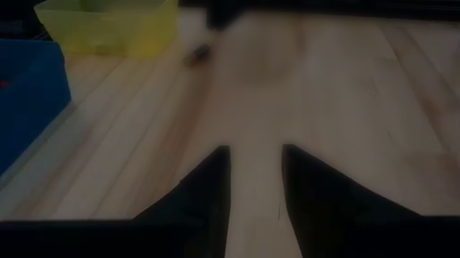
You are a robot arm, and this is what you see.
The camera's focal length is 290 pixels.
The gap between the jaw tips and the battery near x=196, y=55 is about 32.1 cm.
